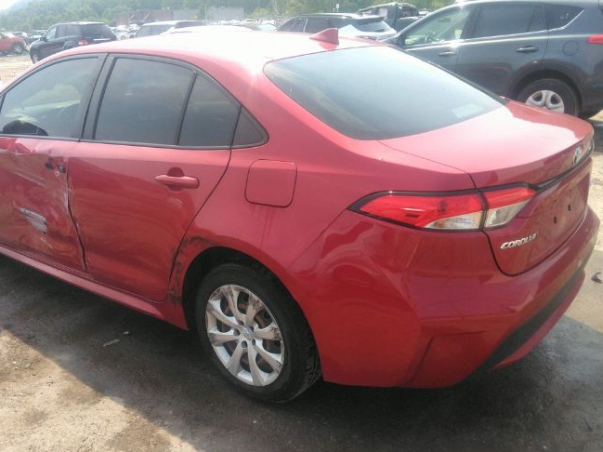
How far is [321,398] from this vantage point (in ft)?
9.17

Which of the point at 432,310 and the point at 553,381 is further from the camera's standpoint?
the point at 553,381

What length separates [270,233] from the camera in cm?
235

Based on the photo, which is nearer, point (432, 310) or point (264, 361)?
point (432, 310)

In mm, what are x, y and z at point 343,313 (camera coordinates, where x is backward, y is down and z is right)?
(-2241, 333, 158)

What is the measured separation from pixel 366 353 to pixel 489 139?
992 millimetres

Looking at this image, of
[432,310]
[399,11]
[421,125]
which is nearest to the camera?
[432,310]

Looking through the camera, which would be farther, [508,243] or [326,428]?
[326,428]

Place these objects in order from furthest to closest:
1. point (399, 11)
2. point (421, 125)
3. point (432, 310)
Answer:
point (399, 11) > point (421, 125) > point (432, 310)

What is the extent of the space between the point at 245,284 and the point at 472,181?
1.03m

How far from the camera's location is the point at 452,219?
206 cm

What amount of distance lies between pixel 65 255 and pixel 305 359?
5.78ft

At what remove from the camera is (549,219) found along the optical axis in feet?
7.64

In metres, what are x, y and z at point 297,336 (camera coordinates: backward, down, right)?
(-2.43, 0.45, -0.02)

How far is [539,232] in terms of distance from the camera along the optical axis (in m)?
2.27

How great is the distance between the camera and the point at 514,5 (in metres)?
7.57

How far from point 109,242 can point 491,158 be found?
1957mm

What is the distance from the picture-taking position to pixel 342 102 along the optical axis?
8.45ft

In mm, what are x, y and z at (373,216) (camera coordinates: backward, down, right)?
(-2121, -34, 255)

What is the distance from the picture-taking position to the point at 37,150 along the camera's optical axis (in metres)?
3.42

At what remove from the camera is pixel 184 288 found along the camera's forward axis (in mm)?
2834

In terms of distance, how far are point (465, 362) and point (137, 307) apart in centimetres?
173

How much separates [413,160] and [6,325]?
9.19 ft
